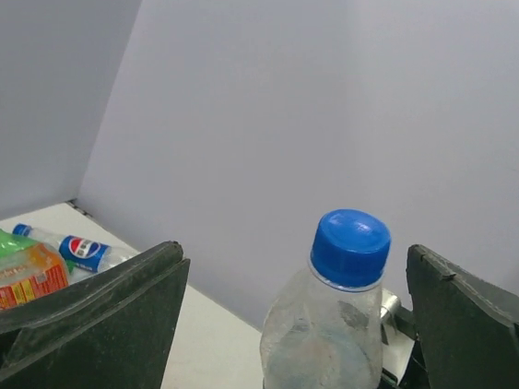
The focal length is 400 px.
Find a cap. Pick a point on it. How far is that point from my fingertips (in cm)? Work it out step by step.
Where the fingertips would meet: pixel (293, 250), depth ≈ 14.9 cm
Cap: pixel (351, 243), depth ≈ 15.5 cm
Ahead = object depth - fingertip depth = 15.5 - 14.9 = 0.6 cm
Right of the fingertips ≈ 2.2 cm
Down from the fingertips ≈ -0.2 cm
Straight-line distance = √(ahead² + right² + down²) = √(0.6² + 2.2² + (-0.2)²) = 2.3 cm
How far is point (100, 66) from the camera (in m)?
0.798
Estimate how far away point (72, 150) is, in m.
0.856
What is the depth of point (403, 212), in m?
0.802
